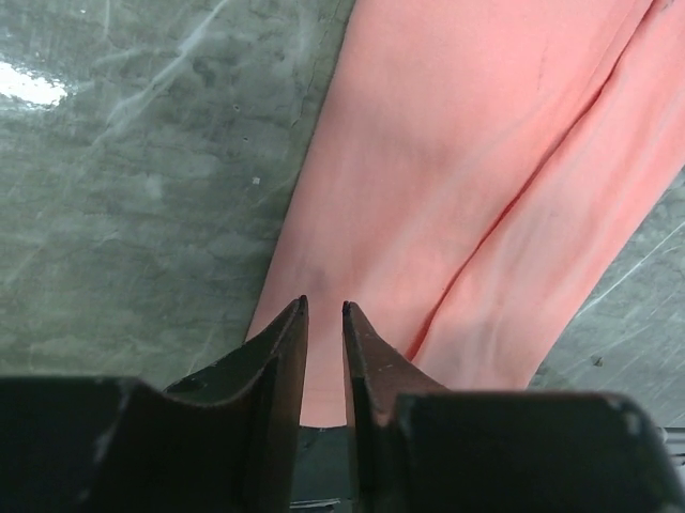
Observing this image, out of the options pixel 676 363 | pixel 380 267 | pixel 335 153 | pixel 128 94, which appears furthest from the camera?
pixel 676 363

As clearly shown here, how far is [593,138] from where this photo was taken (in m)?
0.203

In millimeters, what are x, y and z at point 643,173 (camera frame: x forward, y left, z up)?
(232, -170, 48)

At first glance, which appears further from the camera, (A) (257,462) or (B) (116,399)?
(A) (257,462)

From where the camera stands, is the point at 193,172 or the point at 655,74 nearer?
the point at 193,172

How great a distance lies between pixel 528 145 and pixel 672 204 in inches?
5.75

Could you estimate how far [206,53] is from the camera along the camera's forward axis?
12.5 centimetres

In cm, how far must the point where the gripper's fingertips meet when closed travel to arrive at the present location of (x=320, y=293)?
4.1

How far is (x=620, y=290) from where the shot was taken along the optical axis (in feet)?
0.964

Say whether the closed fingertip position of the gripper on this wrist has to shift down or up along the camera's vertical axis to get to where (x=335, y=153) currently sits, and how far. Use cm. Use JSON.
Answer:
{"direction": "up", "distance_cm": 5.8}

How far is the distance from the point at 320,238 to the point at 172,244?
0.057 metres

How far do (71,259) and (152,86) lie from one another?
0.065 meters

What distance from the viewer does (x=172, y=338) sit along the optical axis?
17.2 cm

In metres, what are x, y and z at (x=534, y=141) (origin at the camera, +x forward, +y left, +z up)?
(0.192, -0.089, 0.054)

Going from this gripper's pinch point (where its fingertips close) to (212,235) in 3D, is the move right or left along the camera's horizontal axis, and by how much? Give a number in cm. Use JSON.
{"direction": "left", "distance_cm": 4.2}

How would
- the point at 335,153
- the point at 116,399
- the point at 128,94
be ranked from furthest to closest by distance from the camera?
the point at 335,153
the point at 128,94
the point at 116,399

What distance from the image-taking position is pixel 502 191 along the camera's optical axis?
0.200m

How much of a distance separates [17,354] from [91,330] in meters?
0.025

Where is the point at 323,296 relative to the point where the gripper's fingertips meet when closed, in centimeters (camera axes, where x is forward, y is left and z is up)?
(4.2, 0.2, 0.1)

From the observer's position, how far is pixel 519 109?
0.178 metres

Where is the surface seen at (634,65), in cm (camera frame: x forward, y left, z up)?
(19.0, -13.5, 8.9)

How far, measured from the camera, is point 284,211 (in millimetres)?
162

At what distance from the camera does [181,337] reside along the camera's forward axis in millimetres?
174

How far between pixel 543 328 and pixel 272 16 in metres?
0.245

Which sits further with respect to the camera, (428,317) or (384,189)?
(428,317)

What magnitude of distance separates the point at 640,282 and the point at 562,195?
0.141 meters

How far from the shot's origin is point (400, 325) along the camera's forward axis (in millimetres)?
222
